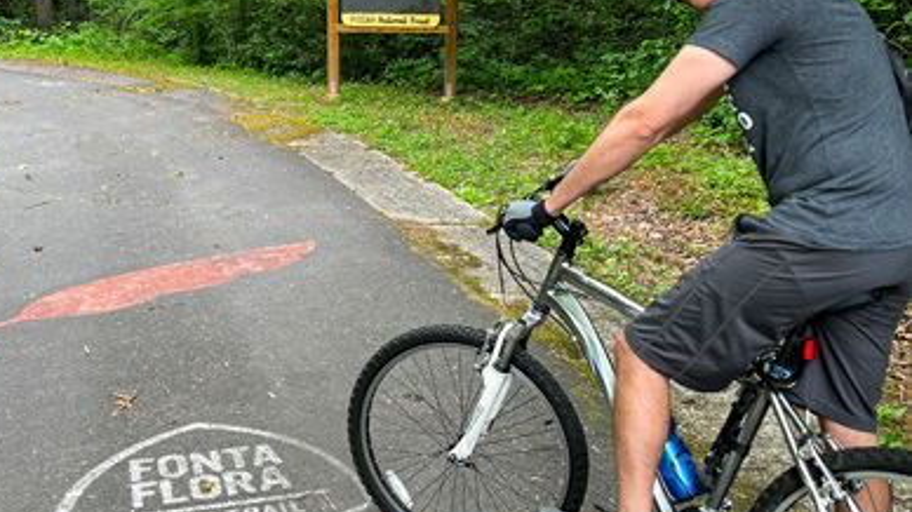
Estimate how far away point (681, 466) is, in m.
2.535
